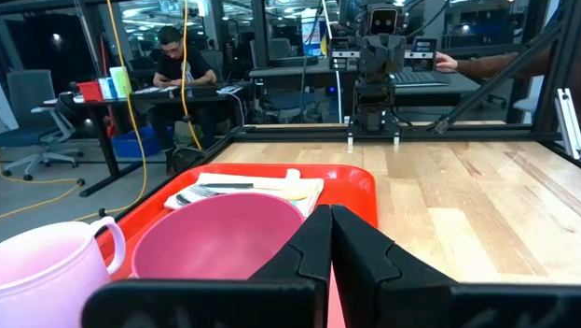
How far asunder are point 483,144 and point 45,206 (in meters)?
3.20

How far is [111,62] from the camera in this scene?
3.62 metres

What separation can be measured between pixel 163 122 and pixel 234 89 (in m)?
1.36

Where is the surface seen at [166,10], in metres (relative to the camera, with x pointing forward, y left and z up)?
(3.694, 1.512, 1.864)

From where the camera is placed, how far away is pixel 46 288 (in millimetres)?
230

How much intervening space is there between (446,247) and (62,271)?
1.278 feet

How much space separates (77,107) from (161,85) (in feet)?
2.16

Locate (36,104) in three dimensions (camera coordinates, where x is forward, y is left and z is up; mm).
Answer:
(3268, 2737, 643)

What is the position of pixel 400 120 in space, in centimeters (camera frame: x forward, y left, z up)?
(78.5, -28.8, 11.4)

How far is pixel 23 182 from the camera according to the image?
3085 millimetres

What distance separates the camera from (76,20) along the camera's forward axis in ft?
11.96

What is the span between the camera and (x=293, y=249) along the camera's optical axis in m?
0.07

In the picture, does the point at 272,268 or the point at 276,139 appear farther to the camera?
the point at 276,139

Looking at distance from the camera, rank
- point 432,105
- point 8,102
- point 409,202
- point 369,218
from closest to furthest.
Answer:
point 369,218 → point 409,202 → point 432,105 → point 8,102

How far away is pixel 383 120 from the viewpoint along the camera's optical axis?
740mm

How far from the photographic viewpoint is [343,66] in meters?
0.55

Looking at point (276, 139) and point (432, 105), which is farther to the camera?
point (432, 105)

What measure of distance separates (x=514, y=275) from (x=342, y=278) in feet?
1.06

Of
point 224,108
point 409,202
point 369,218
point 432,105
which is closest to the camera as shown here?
point 369,218

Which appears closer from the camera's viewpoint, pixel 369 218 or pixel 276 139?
pixel 369 218

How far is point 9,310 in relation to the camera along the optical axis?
22.3cm

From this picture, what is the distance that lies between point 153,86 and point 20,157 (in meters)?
2.35

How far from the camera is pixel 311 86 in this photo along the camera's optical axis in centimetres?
110.1
